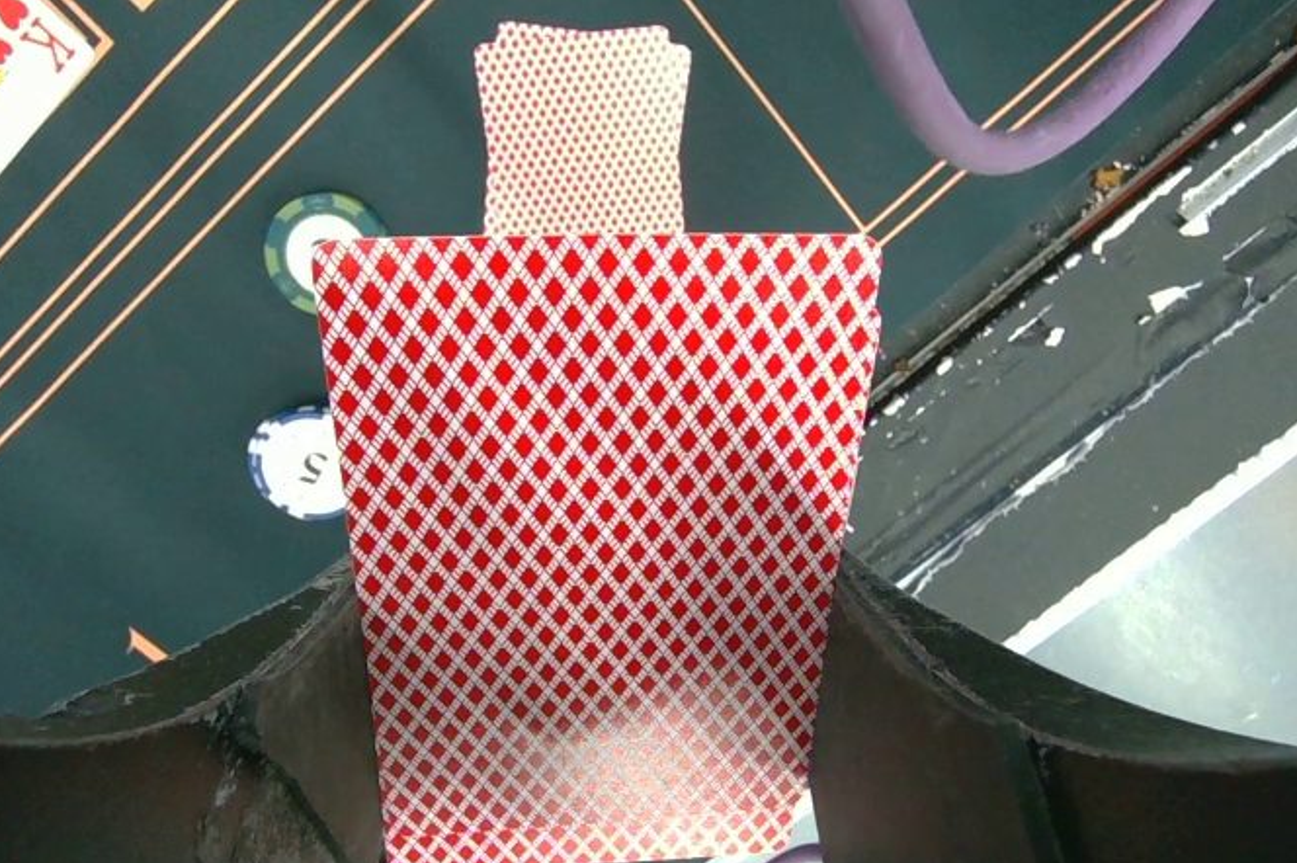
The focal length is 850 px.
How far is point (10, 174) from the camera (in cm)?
26.9
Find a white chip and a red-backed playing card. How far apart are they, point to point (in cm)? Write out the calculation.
White chip: pixel (295, 465), depth ≈ 29.4 cm
Red-backed playing card: pixel (598, 532), depth ≈ 10.5 cm
Gap across the image ≈ 10.9 cm
Depth gap = 29.4 - 10.5 = 18.9 cm
Total distance = √(gap across the image² + depth gap²) = √(10.9² + 18.9²) = 21.8 cm
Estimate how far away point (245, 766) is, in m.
0.069
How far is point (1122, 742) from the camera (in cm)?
6.2
